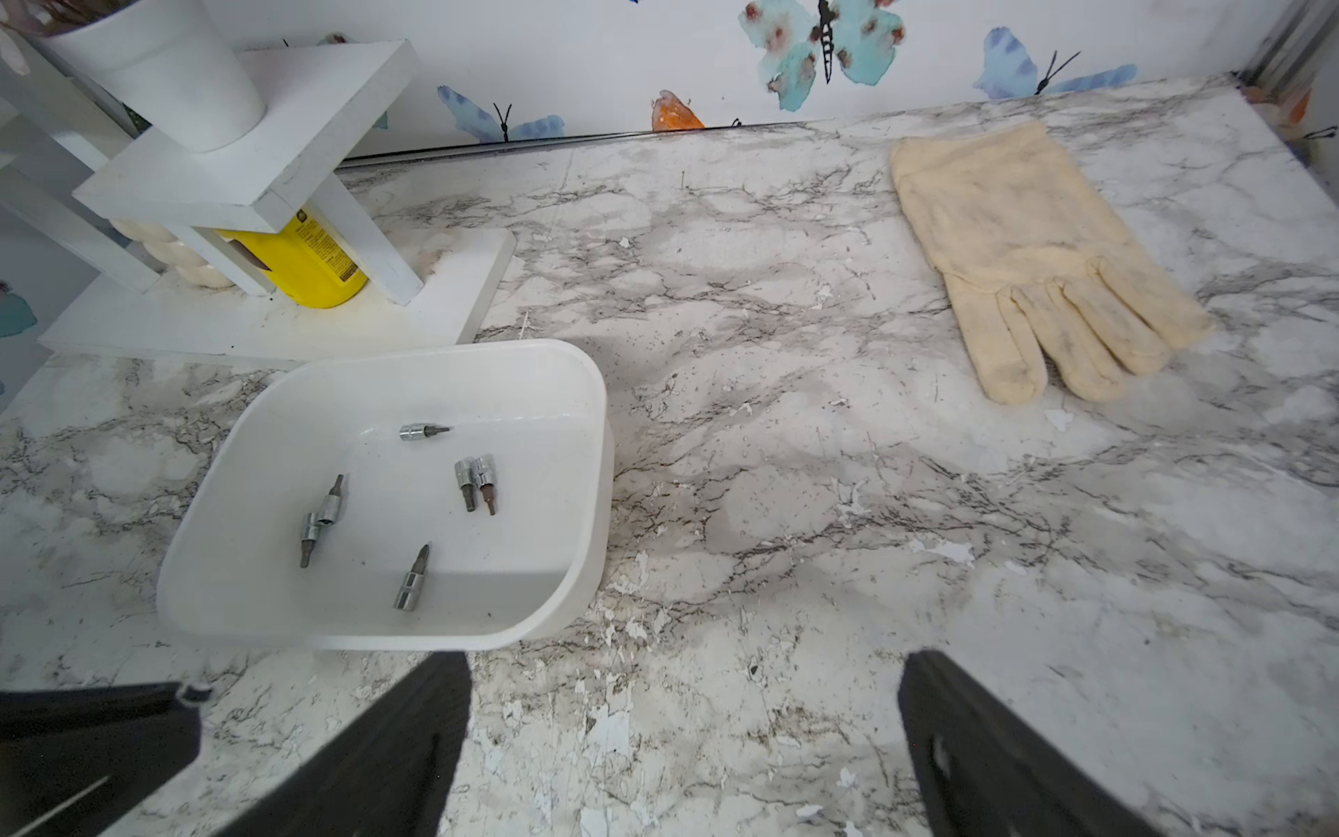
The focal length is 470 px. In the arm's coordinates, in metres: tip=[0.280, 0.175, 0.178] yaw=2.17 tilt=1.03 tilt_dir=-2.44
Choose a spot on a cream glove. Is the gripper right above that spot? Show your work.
Cream glove: at (1037, 261)
Going straight down, the gripper lands at: (729, 713)
Gap right in the image ≈ 0.224 m
Gap up in the image ≈ 0.249 m
Image right, in the arm's axes = (cos(yaw), sin(yaw)) = (cos(2.17), sin(2.17)) = (-0.564, 0.826)
Image up, in the arm's axes = (-sin(yaw), cos(yaw)) = (-0.826, -0.564)
Move = gap right × image right + gap up × image up = 0.224 × (-0.564, 0.826) + 0.249 × (-0.826, -0.564) = (-0.332, 0.045) m
Goal = tip + move = (0.280, 0.175) + (-0.332, 0.045) = (-0.052, 0.220) m
Distance to move = √((-0.332)² + 0.045²) = 0.335 m
Lined up (within 0.02 m)? 0.335 ≥ 0.02, so no
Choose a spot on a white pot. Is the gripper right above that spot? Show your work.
White pot: at (167, 65)
Going straight down, the gripper lands at: (729, 713)
Gap right in the image ≈ -0.249 m
Gap up in the image ≈ 0.246 m
Image right, in the arm's axes = (cos(yaw), sin(yaw)) = (cos(2.17), sin(2.17)) = (-0.564, 0.826)
Image up, in the arm's axes = (-sin(yaw), cos(yaw)) = (-0.826, -0.564)
Move = gap right × image right + gap up × image up = -0.249 × (-0.564, 0.826) + 0.246 × (-0.826, -0.564) = (-0.063, -0.344) m
Goal = tip + move = (0.280, 0.175) + (-0.063, -0.344) = (0.217, -0.169) m
Distance to move = √((-0.063)² + (-0.344)²) = 0.350 m
Lined up (within 0.02 m)? 0.350 ≥ 0.02, so no
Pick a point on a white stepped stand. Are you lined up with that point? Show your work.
White stepped stand: at (290, 144)
Going straight down, the gripper lands at: (729, 713)
Gap right in the image ≈ -0.212 m
Gap up in the image ≈ 0.238 m
Image right, in the arm's axes = (cos(yaw), sin(yaw)) = (cos(2.17), sin(2.17)) = (-0.564, 0.826)
Image up, in the arm's axes = (-sin(yaw), cos(yaw)) = (-0.826, -0.564)
Move = gap right × image right + gap up × image up = -0.212 × (-0.564, 0.826) + 0.238 × (-0.826, -0.564) = (-0.077, -0.309) m
Goal = tip + move = (0.280, 0.175) + (-0.077, -0.309) = (0.203, -0.134) m
Distance to move = √((-0.077)² + (-0.309)²) = 0.318 m
Lined up (within 0.02 m)? 0.318 ≥ 0.02, so no
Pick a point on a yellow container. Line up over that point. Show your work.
Yellow container: at (312, 261)
Going straight down, the gripper lands at: (729, 713)
Gap right in the image ≈ -0.305 m
Gap up in the image ≈ 0.277 m
Image right, in the arm's axes = (cos(yaw), sin(yaw)) = (cos(2.17), sin(2.17)) = (-0.564, 0.826)
Image up, in the arm's axes = (-sin(yaw), cos(yaw)) = (-0.826, -0.564)
Move = gap right × image right + gap up × image up = -0.305 × (-0.564, 0.826) + 0.277 × (-0.826, -0.564) = (-0.057, -0.408) m
Goal = tip + move = (0.280, 0.175) + (-0.057, -0.408) = (0.223, -0.233) m
Distance to move = √((-0.057)² + (-0.408)²) = 0.412 m
Lined up to begin with (within 0.02 m)? 0.412 ≥ 0.02, so no
